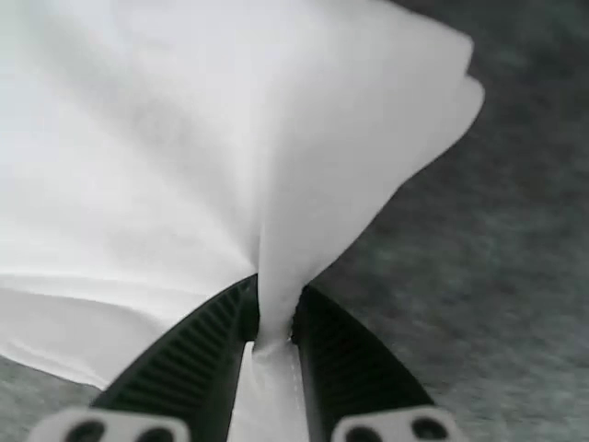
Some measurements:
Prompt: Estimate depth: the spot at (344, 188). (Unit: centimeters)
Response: Looks like 11.1 cm.

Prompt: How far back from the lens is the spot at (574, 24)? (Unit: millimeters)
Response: The depth is 88 mm.

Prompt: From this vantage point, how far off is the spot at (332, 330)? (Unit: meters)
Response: It's roughly 0.106 m from the lens.

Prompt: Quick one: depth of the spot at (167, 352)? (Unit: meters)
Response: I'd estimate 0.093 m.

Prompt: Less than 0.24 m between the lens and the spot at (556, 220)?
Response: yes

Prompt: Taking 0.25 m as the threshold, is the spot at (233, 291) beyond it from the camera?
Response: no

